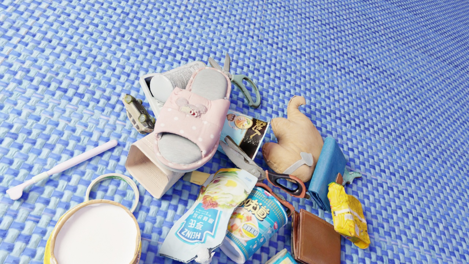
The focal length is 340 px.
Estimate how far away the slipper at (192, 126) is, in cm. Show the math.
Edges: (206, 66), (176, 171)
Actual span across the line of sight ≈ 19.7 cm
Apparent span = √((206 - 176)² + (171 - 66)²) = 109 px
Distance from the camera = focal length · actual span / apparent span = 340 · 19.7 / 109 = 61.4 cm
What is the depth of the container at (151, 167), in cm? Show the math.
Edges: (133, 142), (168, 189)
Actual span across the line of sight ≈ 10.7 cm
Apparent span = √((168 - 133)² + (189 - 142)²) = 59 px
Distance from the camera = focal length · actual span / apparent span = 340 · 10.7 / 59 = 61.7 cm
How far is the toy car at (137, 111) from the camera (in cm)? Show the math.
Edges: (124, 95), (151, 132)
Actual span across the line of sight ≈ 9.0 cm
Apparent span = √((151 - 124)² + (132 - 95)²) = 46 px
Distance from the camera = focal length · actual span / apparent span = 340 · 9.0 / 46 = 66.5 cm
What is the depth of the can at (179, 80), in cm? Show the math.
Edges: (153, 95), (202, 61)
Actual span across the line of sight ≈ 12.9 cm
Apparent span = √((202 - 153)² + (95 - 61)²) = 60 px
Distance from the camera = focal length · actual span / apparent span = 340 · 12.9 / 60 = 73.1 cm
